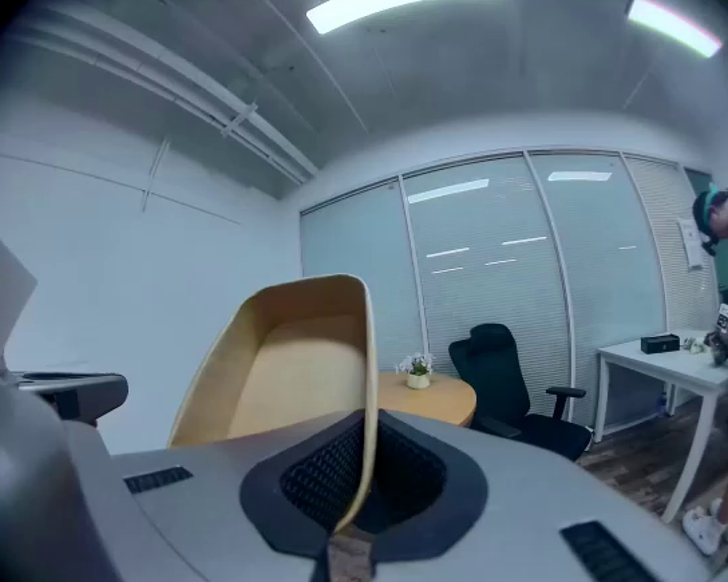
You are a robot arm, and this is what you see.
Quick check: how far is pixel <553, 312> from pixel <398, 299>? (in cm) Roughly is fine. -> About 117 cm.
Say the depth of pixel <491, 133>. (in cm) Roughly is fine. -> About 133 cm.
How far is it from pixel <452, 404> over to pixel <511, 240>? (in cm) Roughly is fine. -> About 123 cm.
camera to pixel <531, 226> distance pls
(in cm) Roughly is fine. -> About 120 cm.
